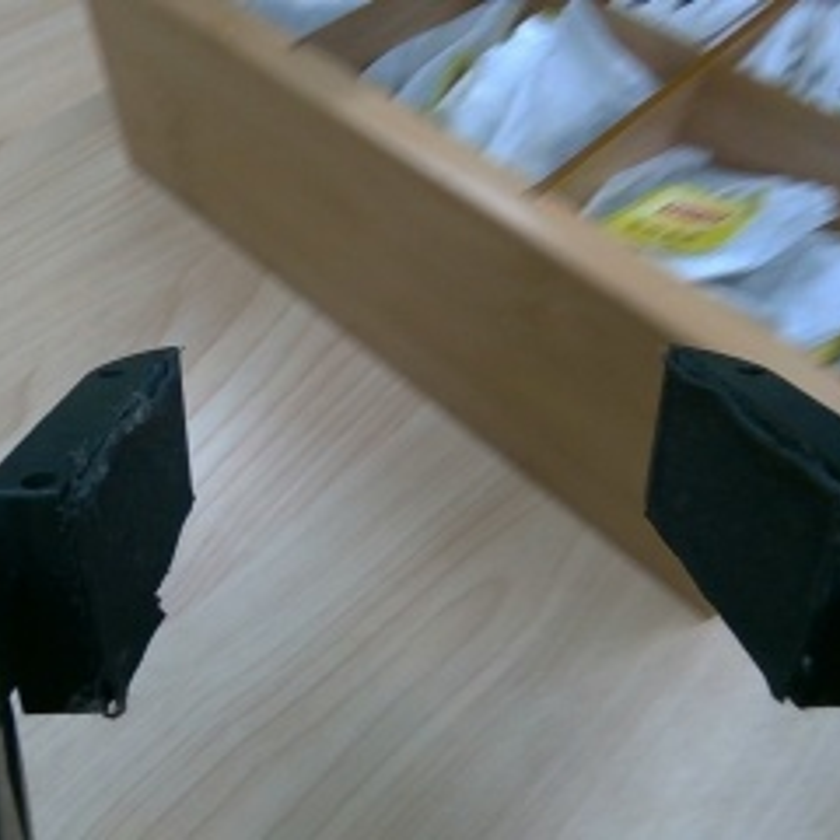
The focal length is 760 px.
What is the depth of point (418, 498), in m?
0.195
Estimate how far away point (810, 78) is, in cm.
17.9
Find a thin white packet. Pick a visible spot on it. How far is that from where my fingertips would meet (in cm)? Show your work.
Where the fingertips would meet: at (404, 387), depth: about 10.8 cm
Thin white packet: at (712, 218), depth: about 16.4 cm
Ahead = object depth - fingertip depth = 16.4 - 10.8 = 5.6 cm
Right of the fingertips: about 6.9 cm
Down from the fingertips: about -3.9 cm
Distance = sqrt(ahead^2 + right^2 + down^2) = sqrt(5.6^2 + 6.9^2 + (-3.9)^2) = 9.7 cm
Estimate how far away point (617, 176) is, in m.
0.175
